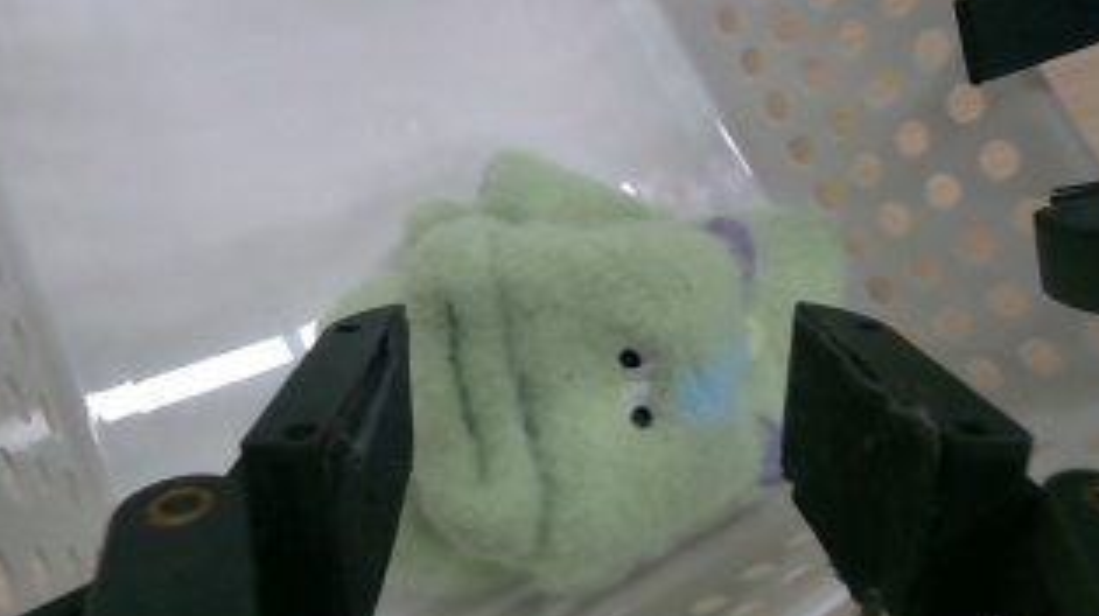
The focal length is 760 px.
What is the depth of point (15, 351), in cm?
13.6
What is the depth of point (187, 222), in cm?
17.5
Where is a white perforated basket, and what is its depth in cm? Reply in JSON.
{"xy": [152, 85], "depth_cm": 18.2}
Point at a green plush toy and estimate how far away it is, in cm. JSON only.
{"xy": [600, 309], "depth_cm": 13.7}
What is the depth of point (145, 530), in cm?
6.3
